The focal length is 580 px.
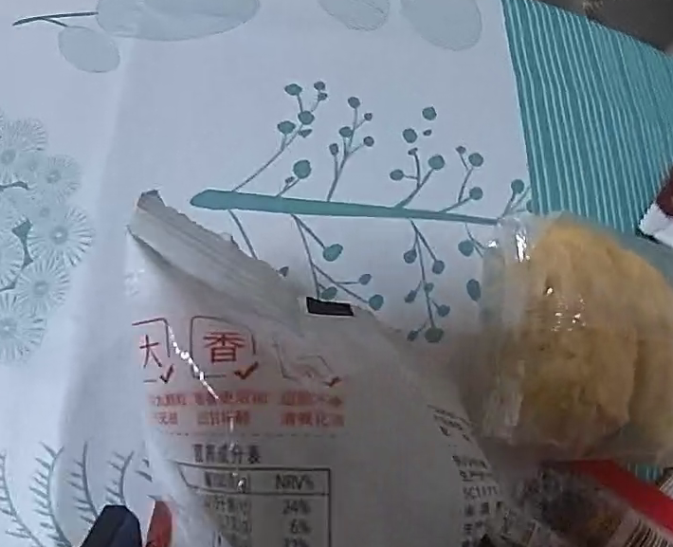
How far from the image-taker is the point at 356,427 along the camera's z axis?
88 millimetres

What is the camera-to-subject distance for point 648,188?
0.207 m

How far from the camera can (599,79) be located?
0.219 metres

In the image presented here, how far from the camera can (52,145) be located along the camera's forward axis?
0.151 meters

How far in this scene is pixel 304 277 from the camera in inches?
6.18

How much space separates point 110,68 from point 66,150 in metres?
0.031

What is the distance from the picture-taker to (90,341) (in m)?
0.137

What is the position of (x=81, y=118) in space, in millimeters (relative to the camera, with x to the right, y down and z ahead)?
(-73, -48, 156)

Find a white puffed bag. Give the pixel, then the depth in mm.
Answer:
[284, 487], 83 mm

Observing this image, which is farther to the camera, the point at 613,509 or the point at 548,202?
the point at 548,202

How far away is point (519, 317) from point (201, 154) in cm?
9.8

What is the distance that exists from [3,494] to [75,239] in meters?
0.069

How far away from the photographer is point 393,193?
0.567ft

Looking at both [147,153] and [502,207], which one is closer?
[147,153]

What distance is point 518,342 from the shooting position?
0.149 m

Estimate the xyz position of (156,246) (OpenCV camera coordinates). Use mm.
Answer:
(-30, -5, 96)

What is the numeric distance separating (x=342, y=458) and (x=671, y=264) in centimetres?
13.2
